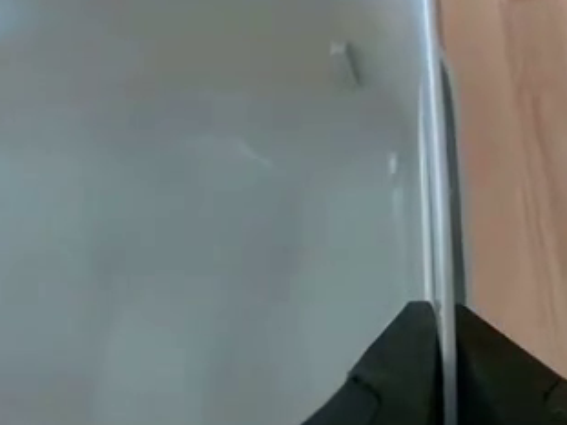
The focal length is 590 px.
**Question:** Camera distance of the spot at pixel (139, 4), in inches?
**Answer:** 7.0 in

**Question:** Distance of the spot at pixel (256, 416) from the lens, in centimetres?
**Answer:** 16.8 cm

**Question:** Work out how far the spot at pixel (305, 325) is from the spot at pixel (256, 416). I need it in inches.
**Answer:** 1.1 in

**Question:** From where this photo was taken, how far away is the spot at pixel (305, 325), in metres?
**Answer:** 0.170 m

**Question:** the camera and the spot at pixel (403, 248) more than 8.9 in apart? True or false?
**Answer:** false

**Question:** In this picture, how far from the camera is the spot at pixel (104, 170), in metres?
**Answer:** 0.201 m

